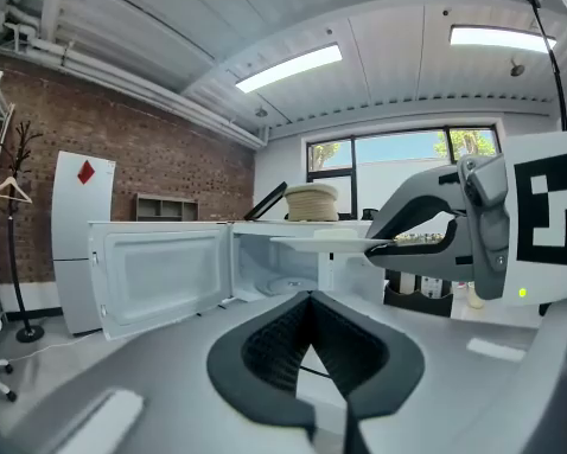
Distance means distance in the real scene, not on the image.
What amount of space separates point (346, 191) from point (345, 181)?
0.164 metres

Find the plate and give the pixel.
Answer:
(320,243)

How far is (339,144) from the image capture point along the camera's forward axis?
278.8 centimetres

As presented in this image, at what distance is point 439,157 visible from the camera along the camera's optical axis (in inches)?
77.58

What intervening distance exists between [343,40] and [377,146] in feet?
5.624

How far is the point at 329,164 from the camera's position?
9.584 feet

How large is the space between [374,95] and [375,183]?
4.435 feet

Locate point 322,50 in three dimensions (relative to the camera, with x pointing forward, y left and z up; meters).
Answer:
(1.074, -0.273, 1.498)

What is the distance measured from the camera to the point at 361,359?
0.231 feet

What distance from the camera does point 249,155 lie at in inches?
131.99

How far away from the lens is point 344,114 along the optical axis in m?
2.442

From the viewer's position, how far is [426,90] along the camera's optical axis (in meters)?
1.559

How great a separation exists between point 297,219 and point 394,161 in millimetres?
2726

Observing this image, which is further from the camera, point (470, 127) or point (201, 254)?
point (470, 127)

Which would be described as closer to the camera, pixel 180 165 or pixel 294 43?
pixel 294 43

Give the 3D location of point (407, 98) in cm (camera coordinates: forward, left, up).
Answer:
(184.2, -178.4, 188.4)

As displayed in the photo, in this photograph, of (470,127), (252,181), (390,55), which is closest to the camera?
(390,55)

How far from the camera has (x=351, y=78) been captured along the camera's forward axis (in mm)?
1697
